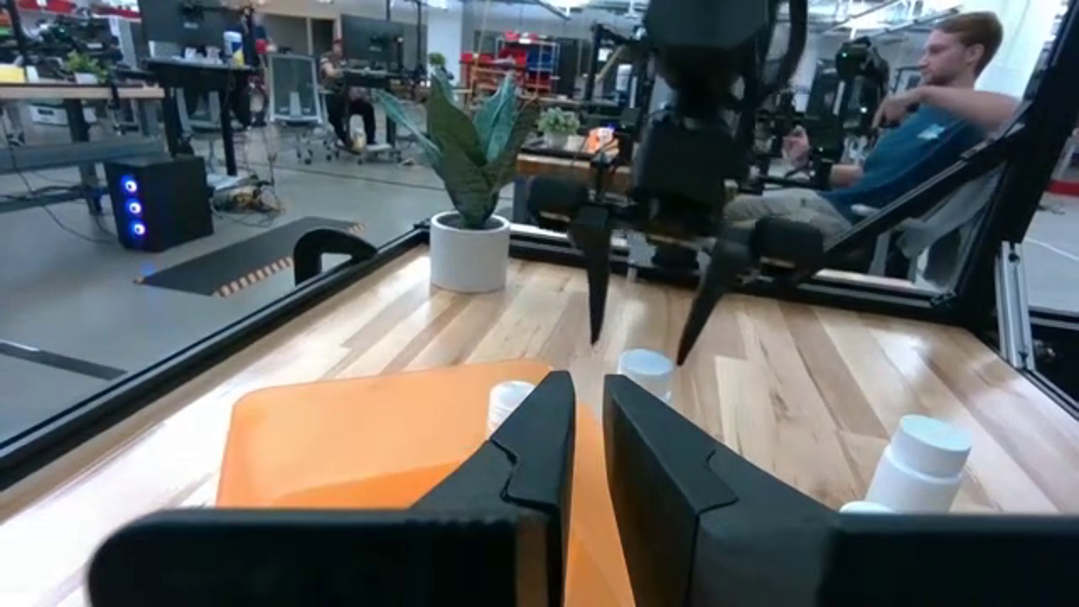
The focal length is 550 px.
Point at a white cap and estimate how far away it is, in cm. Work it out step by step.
Location: (646, 365)
Opposite edges: (623, 354), (670, 381)
Apparent span = sqrt((670 - 623)**2 + (381 - 354)**2) = 54 px
Actual span ~ 3.3 cm
Depth = focal length * actual span / apparent span = 550 * 3.3 / 54 = 33.6 cm
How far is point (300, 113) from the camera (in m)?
4.590
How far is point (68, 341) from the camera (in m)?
1.984
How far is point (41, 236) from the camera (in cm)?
287.4
